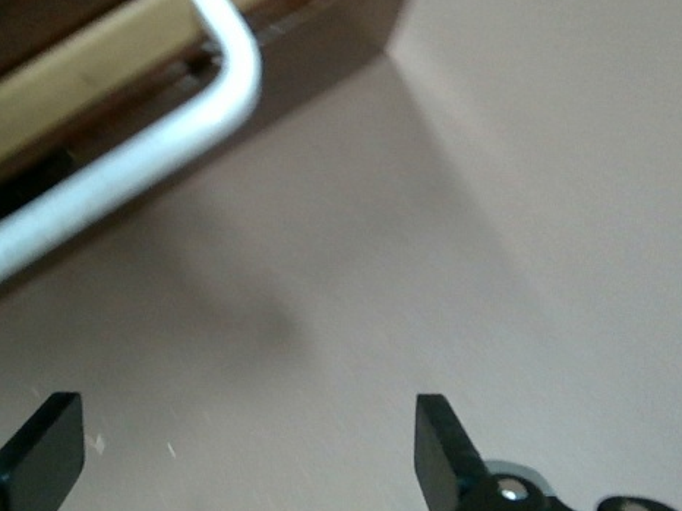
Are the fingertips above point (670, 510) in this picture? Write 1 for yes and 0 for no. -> 1
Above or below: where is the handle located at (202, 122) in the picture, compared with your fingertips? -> above
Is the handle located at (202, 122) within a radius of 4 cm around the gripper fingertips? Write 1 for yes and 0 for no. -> 0
